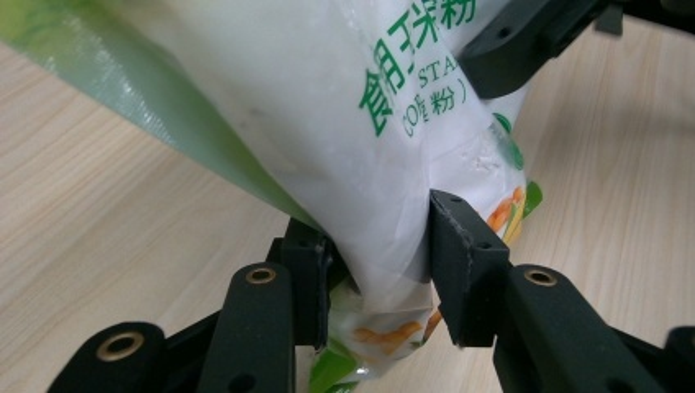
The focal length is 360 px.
Operator: camera to the surface at [633, 216] distance pls
A. 7.6 inches B. 15.4 inches
Robot: A. 7.6 inches
Operator: How distant is the surface at [582, 27] from the surface at [415, 192]?
A. 1.0 inches B. 2.8 inches C. 1.6 inches
Robot: B. 2.8 inches
Operator: Check which of the surface at [585, 59] and the surface at [630, 295] is farther from the camera.
A. the surface at [630, 295] B. the surface at [585, 59]
Robot: B. the surface at [585, 59]
Operator: what depth is the surface at [582, 27] at
A. 0.9 inches B. 3.9 inches C. 1.8 inches D. 8.3 inches
Robot: B. 3.9 inches
